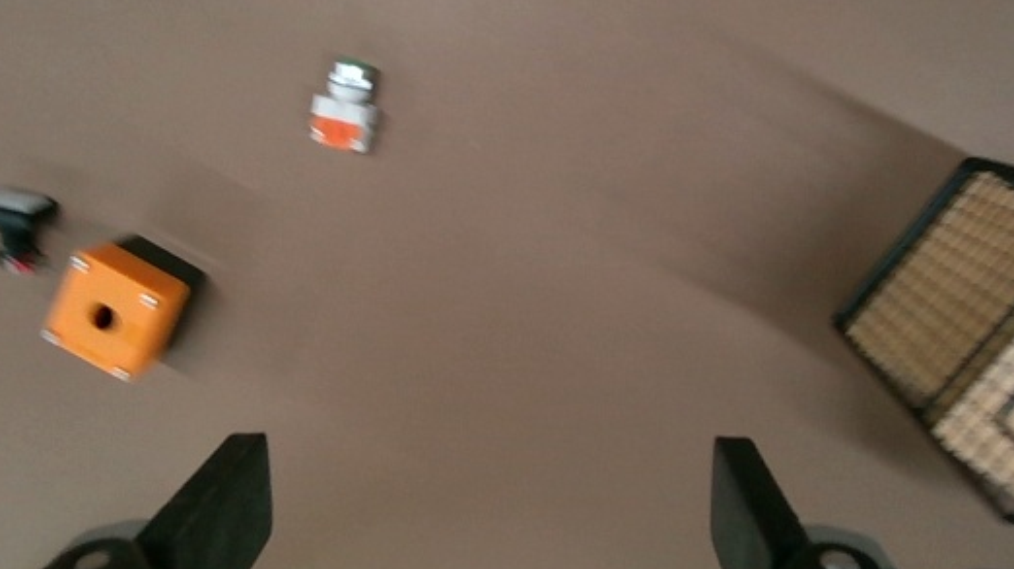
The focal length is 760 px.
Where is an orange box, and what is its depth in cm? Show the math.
Position in the image: (125, 294)
Opposite edges: (87, 362), (151, 243)
Apparent span = sqrt((151 - 87)^2 + (362 - 243)^2) = 135 px
True span ≈ 9.9 cm
Depth = focal length * true span / apparent span = 760 * 9.9 / 135 = 55.7 cm
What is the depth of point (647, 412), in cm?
59.2
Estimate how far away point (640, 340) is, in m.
0.582
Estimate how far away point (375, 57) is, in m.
0.561
